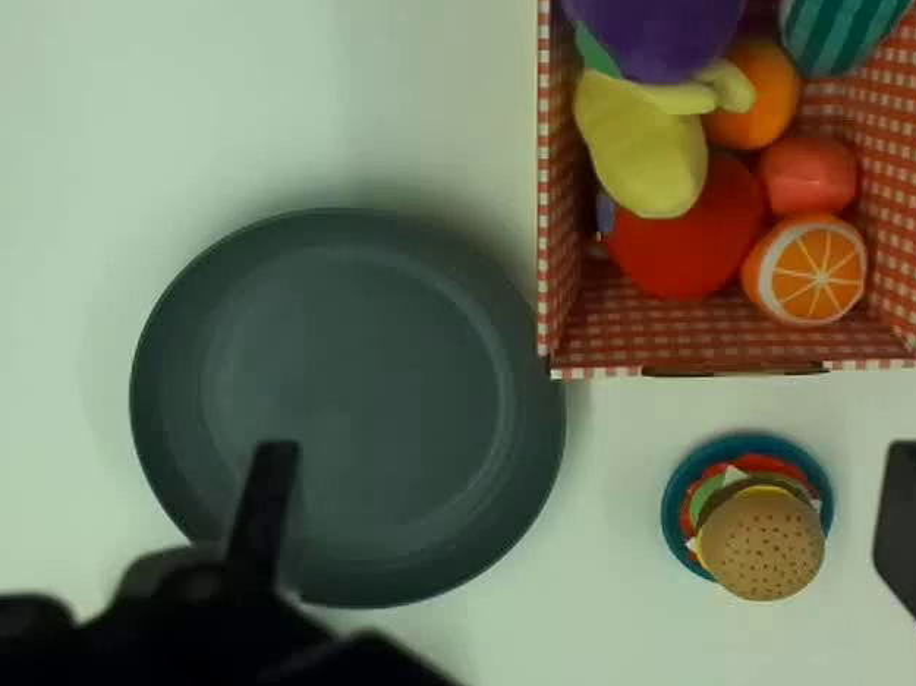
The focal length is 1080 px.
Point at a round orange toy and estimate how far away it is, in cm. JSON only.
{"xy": [748, 129], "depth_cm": 52.3}
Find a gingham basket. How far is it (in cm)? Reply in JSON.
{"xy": [611, 332], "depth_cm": 54.8}
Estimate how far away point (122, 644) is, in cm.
11.3
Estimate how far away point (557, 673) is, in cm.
69.6
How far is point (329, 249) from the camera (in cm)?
60.9
